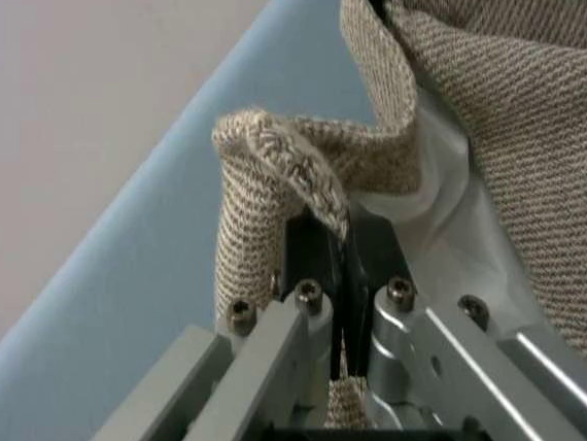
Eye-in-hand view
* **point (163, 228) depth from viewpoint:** 52 cm
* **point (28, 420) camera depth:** 47 cm
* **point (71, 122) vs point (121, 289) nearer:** point (121, 289)
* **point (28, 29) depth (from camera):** 56 cm
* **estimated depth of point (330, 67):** 59 cm
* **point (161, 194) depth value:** 52 cm
